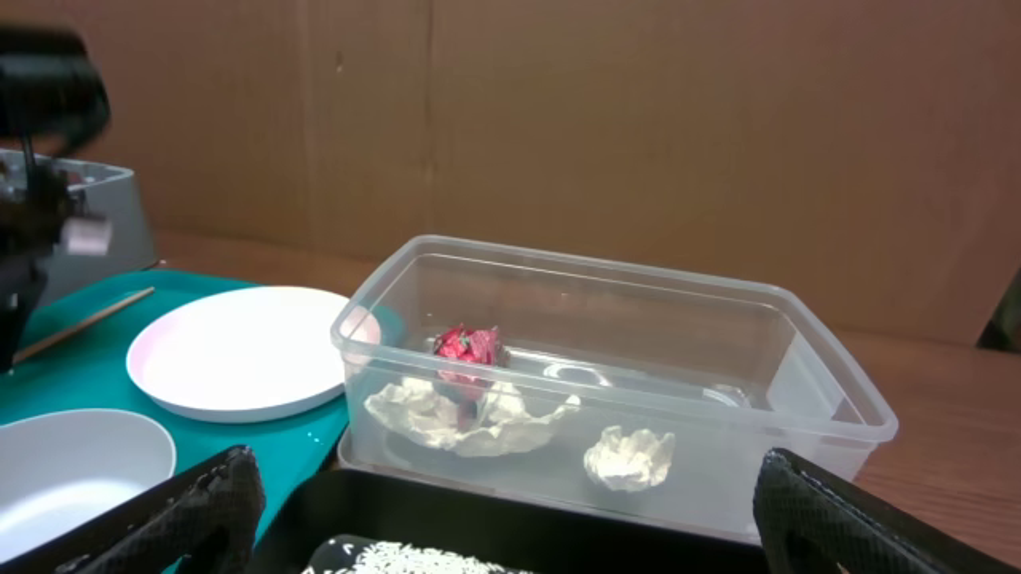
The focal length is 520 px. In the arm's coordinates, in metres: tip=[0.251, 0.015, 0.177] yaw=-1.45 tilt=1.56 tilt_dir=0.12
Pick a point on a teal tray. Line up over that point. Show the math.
Teal tray: pixel (72, 377)
Where the gripper would land: below the image
Gap right in the image ≈ -0.311 m
Gap up in the image ≈ 0.245 m
Image right, in the arm's axes = (cos(yaw), sin(yaw)) = (cos(-1.45), sin(-1.45)) = (0.121, -0.993)
Image up, in the arm's axes = (-sin(yaw), cos(yaw)) = (0.993, 0.121)
Move = gap right × image right + gap up × image up = -0.311 × (0.121, -0.993) + 0.245 × (0.993, 0.121) = (0.206, 0.338) m
Goal = tip + move = (0.251, 0.015) + (0.206, 0.338) = (0.457, 0.353) m
Length of the move = √(0.206² + 0.338²) = 0.396 m
Already lined up (within 0.02 m)? 0.396 ≥ 0.02, so no
